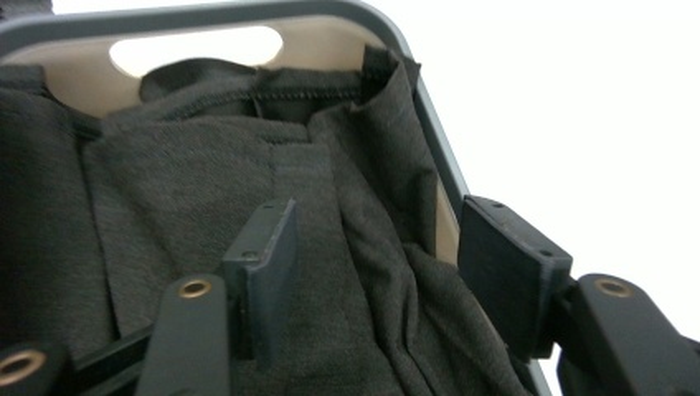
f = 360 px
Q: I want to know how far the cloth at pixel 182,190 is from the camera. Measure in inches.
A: About 6.1 in.
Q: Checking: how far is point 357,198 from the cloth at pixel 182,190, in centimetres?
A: Close to 7.8 cm.
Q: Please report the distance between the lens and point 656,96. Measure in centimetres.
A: 31.0 cm from the camera.
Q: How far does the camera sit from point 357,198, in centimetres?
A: Somewhere near 16.9 cm.
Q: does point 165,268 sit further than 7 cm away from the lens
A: Yes.
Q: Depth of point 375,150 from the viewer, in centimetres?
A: Roughly 17.0 cm.
